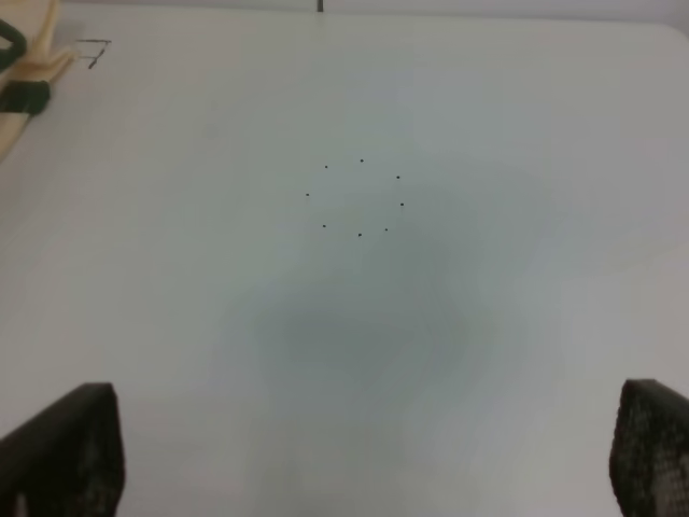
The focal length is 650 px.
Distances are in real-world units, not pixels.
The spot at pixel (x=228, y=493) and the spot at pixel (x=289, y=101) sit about 0.298 m from each other.
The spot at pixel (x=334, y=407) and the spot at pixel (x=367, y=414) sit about 0.016 m from each other.
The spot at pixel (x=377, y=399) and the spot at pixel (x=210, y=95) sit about 0.286 m from each other.
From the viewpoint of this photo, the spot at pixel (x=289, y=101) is 0.484 m away.
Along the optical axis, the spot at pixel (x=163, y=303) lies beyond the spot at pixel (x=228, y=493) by 0.072 m.
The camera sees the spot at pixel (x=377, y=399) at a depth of 0.313 m.
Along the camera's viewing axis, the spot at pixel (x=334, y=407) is 0.310 m out.
